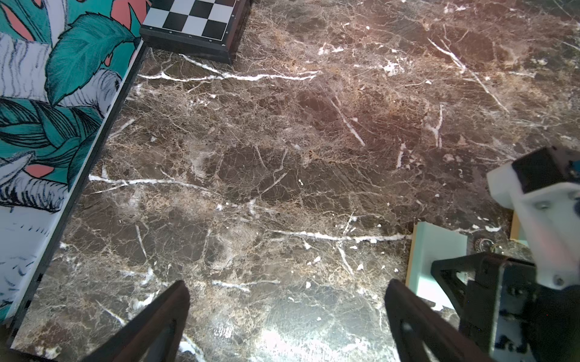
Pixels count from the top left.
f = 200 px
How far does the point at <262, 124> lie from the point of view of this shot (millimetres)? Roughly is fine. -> 308
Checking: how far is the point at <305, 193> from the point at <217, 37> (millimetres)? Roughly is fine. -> 258
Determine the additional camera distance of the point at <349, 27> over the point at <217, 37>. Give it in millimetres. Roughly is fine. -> 48
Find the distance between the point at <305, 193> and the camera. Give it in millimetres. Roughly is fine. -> 282
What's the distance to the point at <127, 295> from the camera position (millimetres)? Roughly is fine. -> 245
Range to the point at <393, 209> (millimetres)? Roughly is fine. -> 278
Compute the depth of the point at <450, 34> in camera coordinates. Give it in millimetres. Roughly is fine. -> 359
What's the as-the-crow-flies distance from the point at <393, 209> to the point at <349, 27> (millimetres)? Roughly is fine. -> 302
